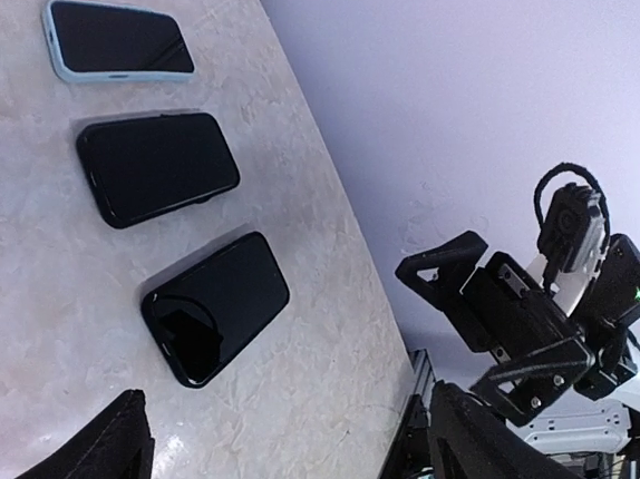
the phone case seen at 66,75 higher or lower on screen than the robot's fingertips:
Higher.
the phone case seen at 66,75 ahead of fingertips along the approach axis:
196 millimetres.
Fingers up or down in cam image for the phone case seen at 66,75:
Up.
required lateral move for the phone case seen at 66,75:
Left.
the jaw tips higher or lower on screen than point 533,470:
Higher.
